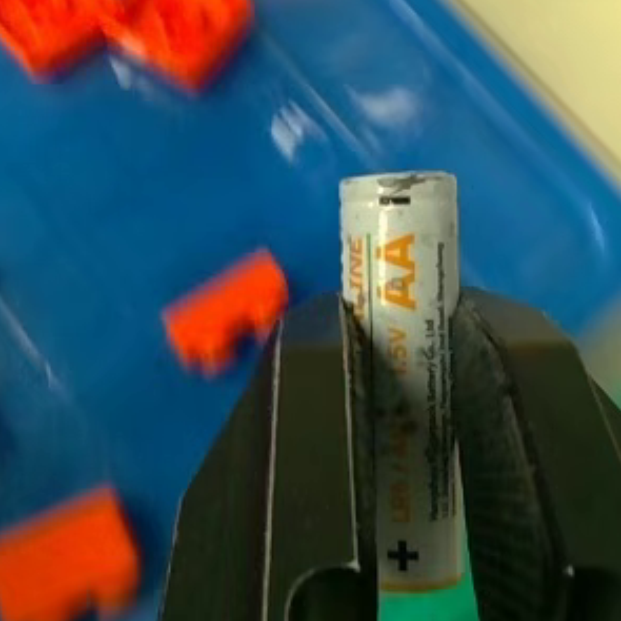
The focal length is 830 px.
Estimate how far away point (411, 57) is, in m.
0.215
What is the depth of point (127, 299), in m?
0.212
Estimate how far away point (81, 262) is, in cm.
21.4
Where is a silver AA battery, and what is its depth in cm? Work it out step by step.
Position in the image: (401, 401)
Edge pixels: (398, 175), (407, 590)
Span in pixels = √((407 - 398)² + (590 - 175)²) = 415 px
Real span ≈ 4.5 cm
Distance = focal length · real span / span in pixels = 830 · 4.5 / 415 = 9.0 cm
